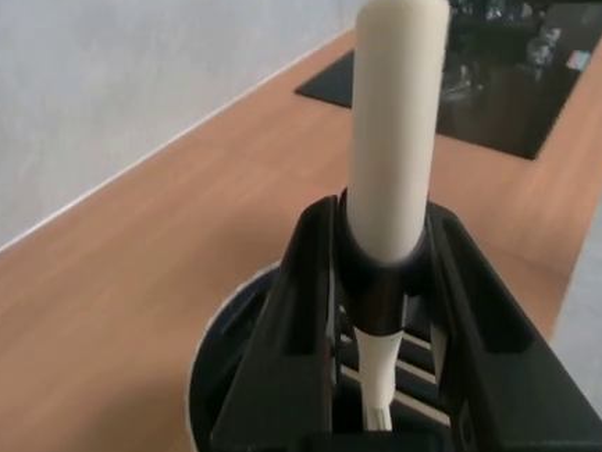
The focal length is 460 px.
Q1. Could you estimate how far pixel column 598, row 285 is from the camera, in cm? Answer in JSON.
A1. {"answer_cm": 130.0}

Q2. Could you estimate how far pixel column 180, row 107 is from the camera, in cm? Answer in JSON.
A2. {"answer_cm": 72.7}

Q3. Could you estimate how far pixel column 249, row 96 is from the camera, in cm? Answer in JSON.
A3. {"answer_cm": 82.3}

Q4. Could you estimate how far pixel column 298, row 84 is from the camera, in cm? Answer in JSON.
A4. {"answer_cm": 83.8}

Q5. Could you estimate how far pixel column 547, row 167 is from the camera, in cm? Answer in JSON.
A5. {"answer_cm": 60.7}

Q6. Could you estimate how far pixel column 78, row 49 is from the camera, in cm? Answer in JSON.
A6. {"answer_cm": 57.0}

